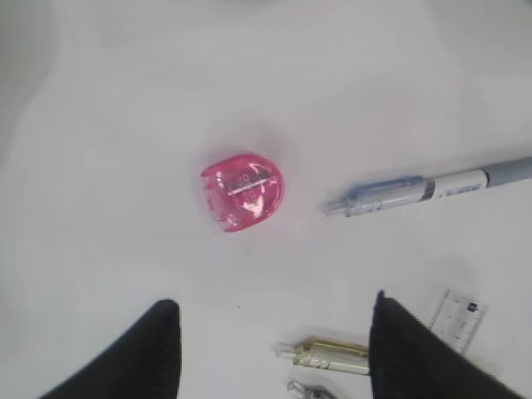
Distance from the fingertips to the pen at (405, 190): sixteen centimetres.
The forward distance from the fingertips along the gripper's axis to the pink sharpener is twelve centimetres.
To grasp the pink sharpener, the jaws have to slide left.
